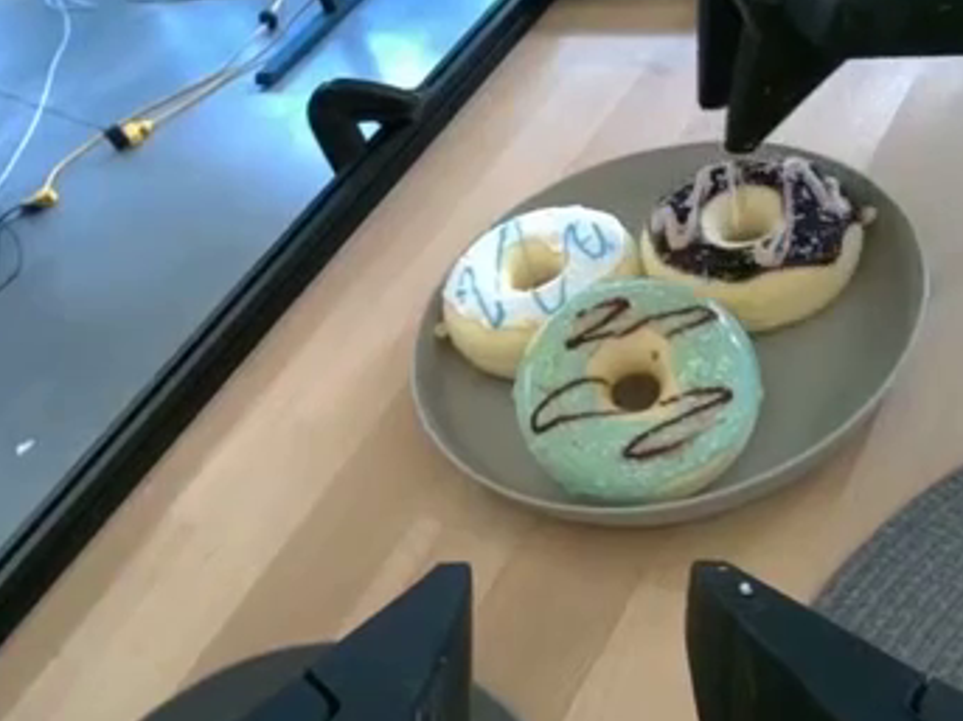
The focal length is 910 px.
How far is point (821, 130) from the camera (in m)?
0.407
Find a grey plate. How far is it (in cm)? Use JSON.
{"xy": [835, 357], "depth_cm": 32.0}
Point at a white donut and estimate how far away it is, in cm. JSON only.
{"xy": [560, 248], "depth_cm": 37.1}
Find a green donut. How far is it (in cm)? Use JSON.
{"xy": [641, 377], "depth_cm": 31.9}
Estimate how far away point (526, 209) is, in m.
0.409
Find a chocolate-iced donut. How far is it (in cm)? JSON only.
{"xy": [753, 234], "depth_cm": 34.5}
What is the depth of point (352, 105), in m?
0.523
